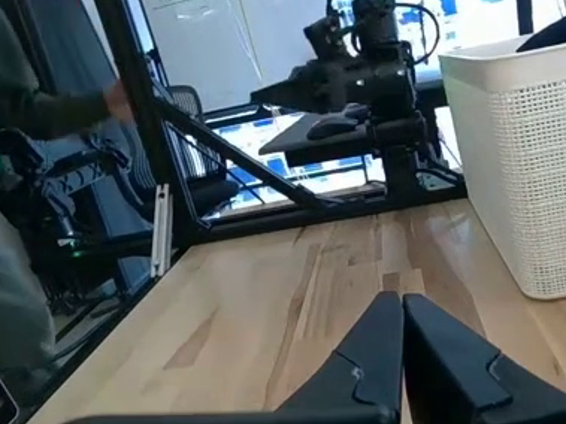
Query: What's the depth to the spot at <288, 375> in centimeters? Digits only.
Result: 41.7
Query: For this image, is the spot at <371, 17> less than 34 cm away from the camera?
Result: No.
Query: Depth to the spot at <181, 381>, please. In centimeters, please. Digits only.
Result: 45.8
